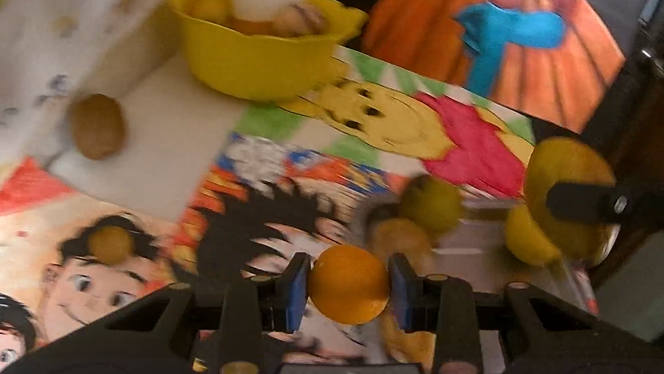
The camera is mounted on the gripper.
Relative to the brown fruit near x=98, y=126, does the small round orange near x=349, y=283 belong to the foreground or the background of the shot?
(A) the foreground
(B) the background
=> A
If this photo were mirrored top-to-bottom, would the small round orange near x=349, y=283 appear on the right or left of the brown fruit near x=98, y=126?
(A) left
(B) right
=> B
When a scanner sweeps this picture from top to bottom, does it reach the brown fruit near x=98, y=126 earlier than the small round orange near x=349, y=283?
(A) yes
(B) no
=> A
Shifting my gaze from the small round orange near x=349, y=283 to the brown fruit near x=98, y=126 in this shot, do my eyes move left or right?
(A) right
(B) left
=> B
